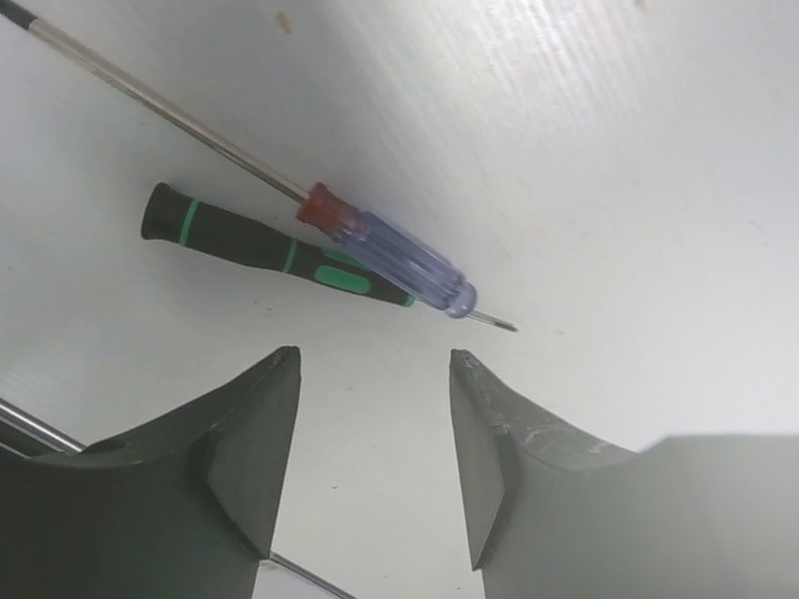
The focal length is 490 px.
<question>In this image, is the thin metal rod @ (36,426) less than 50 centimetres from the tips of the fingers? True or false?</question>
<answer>True</answer>
